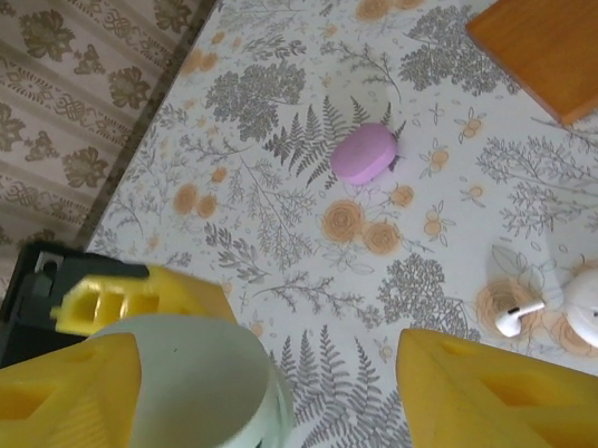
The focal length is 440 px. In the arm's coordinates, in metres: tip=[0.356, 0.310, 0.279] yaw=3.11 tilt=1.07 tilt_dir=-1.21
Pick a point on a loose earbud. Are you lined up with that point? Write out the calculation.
Loose earbud: pixel (514, 319)
Where the gripper would land if it went straight down: (500, 396)
Error right in the image ≈ 0.023 m
Error up in the image ≈ 0.045 m
Image right, in the arm's axes = (cos(yaw), sin(yaw)) = (cos(3.11), sin(3.11)) = (-1.000, 0.032)
Image up, in the arm's axes = (-sin(yaw), cos(yaw)) = (-0.032, -1.000)
Move = error right · image right + error up · image up = 0.023 · (-1.000, 0.032) + 0.045 · (-0.032, -1.000) = (-0.024, -0.044) m
Goal = tip + move = (0.356, 0.310) + (-0.024, -0.044) = (0.332, 0.266) m
Length of the move = √((-0.024)² + (-0.044)²) = 0.050 m
Lined up (within 0.02 m)? 0.050 ≥ 0.02, so no
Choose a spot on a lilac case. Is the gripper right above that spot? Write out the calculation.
Lilac case: pixel (364, 154)
Where the gripper would land if it went straight down: (500, 396)
Error right in the image ≈ -0.054 m
Error up in the image ≈ 0.191 m
Image right, in the arm's axes = (cos(yaw), sin(yaw)) = (cos(3.11), sin(3.11)) = (-1.000, 0.032)
Image up, in the arm's axes = (-sin(yaw), cos(yaw)) = (-0.032, -1.000)
Move = error right · image right + error up · image up = -0.054 · (-1.000, 0.032) + 0.191 · (-0.032, -1.000) = (0.048, -0.193) m
Goal = tip + move = (0.356, 0.310) + (0.048, -0.193) = (0.404, 0.117) m
Length of the move = √(0.048² + (-0.193)²) = 0.199 m
Lined up (within 0.02 m)? 0.199 ≥ 0.02, so no
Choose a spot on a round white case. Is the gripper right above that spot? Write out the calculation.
Round white case: pixel (595, 304)
Where the gripper would land if it went straight down: (500, 396)
Error right in the image ≈ 0.067 m
Error up in the image ≈ 0.045 m
Image right, in the arm's axes = (cos(yaw), sin(yaw)) = (cos(3.11), sin(3.11)) = (-1.000, 0.032)
Image up, in the arm's axes = (-sin(yaw), cos(yaw)) = (-0.032, -1.000)
Move = error right · image right + error up · image up = 0.067 · (-1.000, 0.032) + 0.045 · (-0.032, -1.000) = (-0.068, -0.043) m
Goal = tip + move = (0.356, 0.310) + (-0.068, -0.043) = (0.288, 0.267) m
Length of the move = √((-0.068)² + (-0.043)²) = 0.080 m
Lined up (within 0.02 m)? 0.080 ≥ 0.02, so no
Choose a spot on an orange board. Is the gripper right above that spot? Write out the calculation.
Orange board: pixel (561, 20)
Where the gripper would land if it went straight down: (500, 396)
Error right in the image ≈ 0.113 m
Error up in the image ≈ 0.251 m
Image right, in the arm's axes = (cos(yaw), sin(yaw)) = (cos(3.11), sin(3.11)) = (-1.000, 0.032)
Image up, in the arm's axes = (-sin(yaw), cos(yaw)) = (-0.032, -1.000)
Move = error right · image right + error up · image up = 0.113 · (-1.000, 0.032) + 0.251 · (-0.032, -1.000) = (-0.121, -0.247) m
Goal = tip + move = (0.356, 0.310) + (-0.121, -0.247) = (0.235, 0.063) m
Length of the move = √((-0.121)² + (-0.247)²) = 0.275 m
Lined up (within 0.02 m)? 0.275 ≥ 0.02, so no
